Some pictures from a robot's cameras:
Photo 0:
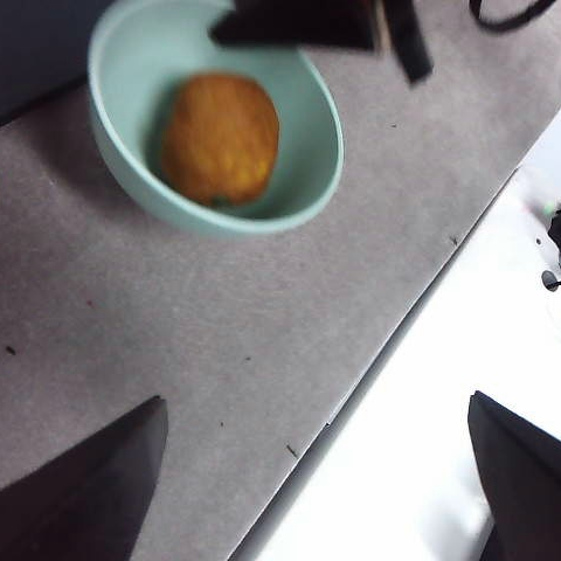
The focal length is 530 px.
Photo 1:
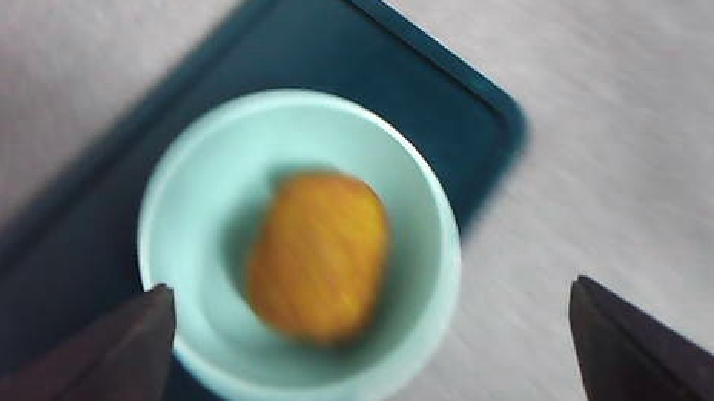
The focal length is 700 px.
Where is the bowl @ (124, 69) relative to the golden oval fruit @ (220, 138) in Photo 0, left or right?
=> left
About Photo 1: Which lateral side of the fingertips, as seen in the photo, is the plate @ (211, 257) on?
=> left
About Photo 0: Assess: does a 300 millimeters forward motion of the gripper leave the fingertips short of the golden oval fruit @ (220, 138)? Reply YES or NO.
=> NO
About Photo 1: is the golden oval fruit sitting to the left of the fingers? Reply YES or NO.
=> YES
